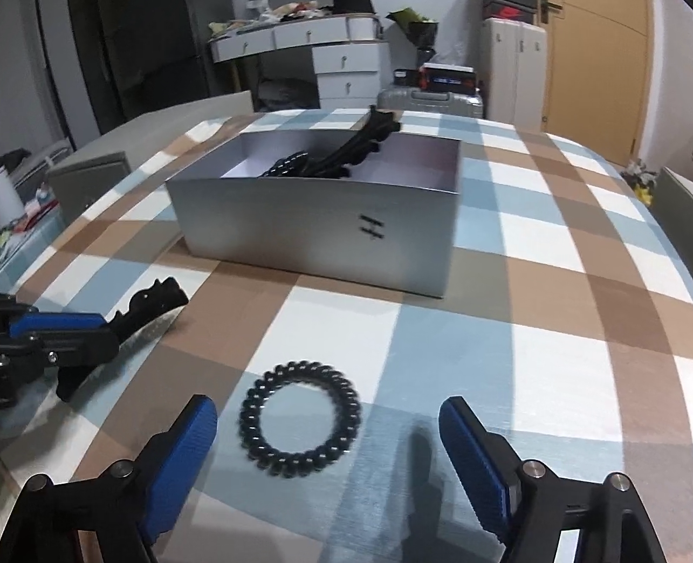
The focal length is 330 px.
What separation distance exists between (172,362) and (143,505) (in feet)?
0.381

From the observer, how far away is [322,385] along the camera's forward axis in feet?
0.474

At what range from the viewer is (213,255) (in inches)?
8.68

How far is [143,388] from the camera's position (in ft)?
0.477

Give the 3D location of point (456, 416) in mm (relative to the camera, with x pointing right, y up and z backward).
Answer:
(36, -43, -97)

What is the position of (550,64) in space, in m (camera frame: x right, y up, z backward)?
(1.255, 1.351, -1.423)

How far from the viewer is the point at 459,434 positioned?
0.092 meters

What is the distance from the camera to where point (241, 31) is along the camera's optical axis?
1404 millimetres

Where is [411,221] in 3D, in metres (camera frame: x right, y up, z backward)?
(0.032, 0.029, -0.158)

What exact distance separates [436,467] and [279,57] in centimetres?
236.3

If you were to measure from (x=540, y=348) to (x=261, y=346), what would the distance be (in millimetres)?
146

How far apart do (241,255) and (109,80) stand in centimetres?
273.9

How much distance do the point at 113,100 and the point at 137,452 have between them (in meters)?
2.835

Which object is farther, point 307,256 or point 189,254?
point 189,254

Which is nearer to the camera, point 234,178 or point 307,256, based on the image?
point 234,178

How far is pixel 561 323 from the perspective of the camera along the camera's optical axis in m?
0.162

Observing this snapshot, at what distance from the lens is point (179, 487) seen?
0.071 meters

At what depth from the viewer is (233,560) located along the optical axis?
8.5cm

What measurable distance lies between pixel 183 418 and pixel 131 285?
172mm

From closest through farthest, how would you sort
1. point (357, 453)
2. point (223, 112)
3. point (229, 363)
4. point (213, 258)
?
point (357, 453), point (229, 363), point (213, 258), point (223, 112)

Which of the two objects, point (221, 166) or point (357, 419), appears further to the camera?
point (221, 166)

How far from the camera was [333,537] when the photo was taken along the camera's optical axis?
0.307ft

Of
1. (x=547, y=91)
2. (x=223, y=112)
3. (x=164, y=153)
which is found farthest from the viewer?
(x=547, y=91)
